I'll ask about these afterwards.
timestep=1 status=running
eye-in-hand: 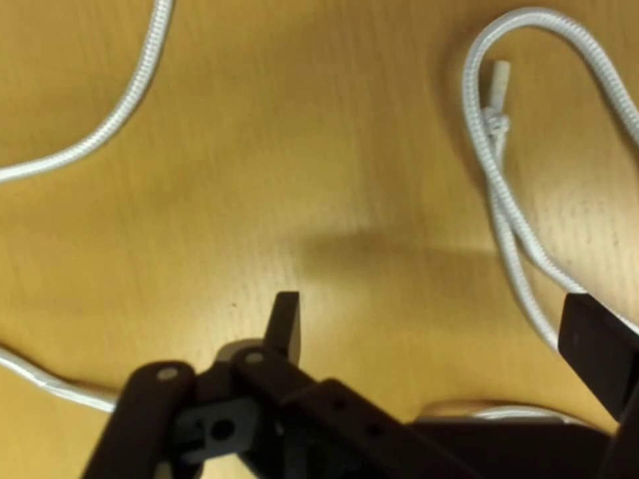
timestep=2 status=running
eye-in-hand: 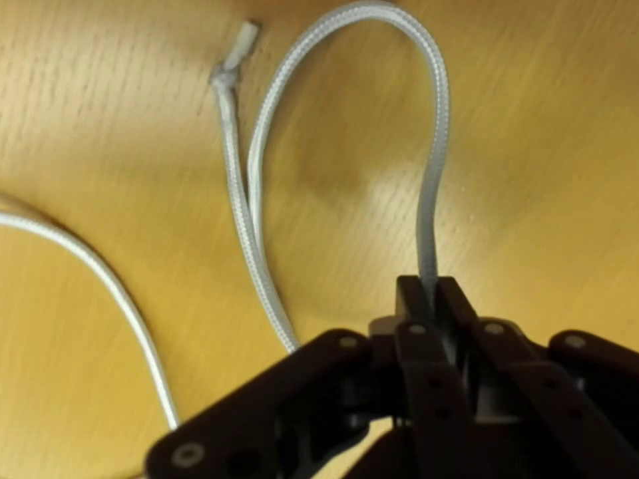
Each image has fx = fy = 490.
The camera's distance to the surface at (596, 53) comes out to 0.211 m.
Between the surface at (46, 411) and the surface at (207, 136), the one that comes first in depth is the surface at (207, 136).
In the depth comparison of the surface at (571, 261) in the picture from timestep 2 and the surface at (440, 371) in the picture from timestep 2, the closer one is the surface at (440, 371) in the picture from timestep 2.
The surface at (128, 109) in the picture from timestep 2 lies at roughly 0.209 m from the camera.
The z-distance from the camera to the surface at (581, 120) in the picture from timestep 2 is 0.222 m.
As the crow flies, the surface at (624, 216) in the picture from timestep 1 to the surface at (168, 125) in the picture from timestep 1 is 0.199 m.
